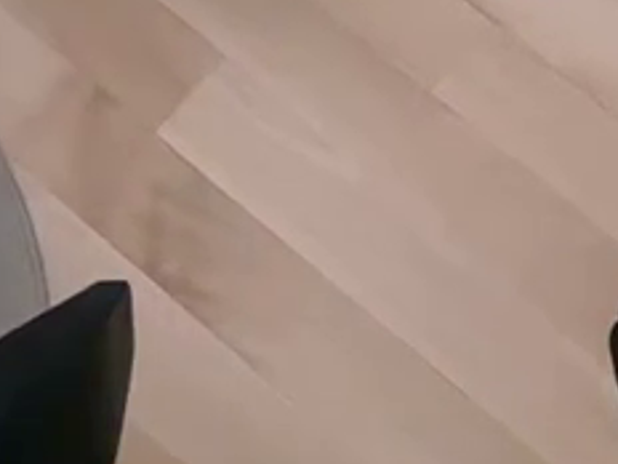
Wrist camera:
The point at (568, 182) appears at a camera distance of 39 cm.
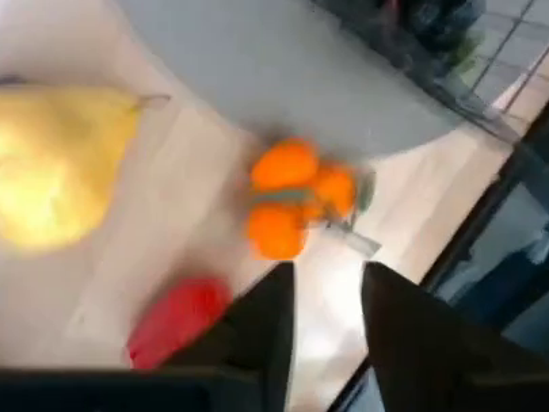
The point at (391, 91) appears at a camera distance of 32 cm.
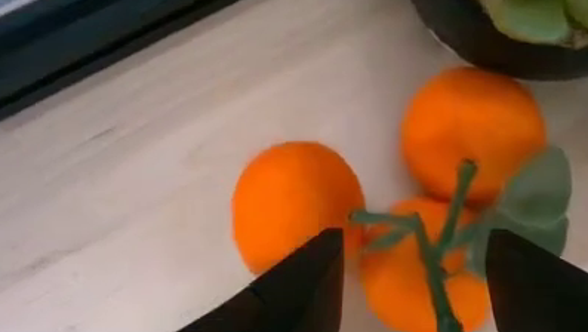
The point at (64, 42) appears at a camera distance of 18 cm.
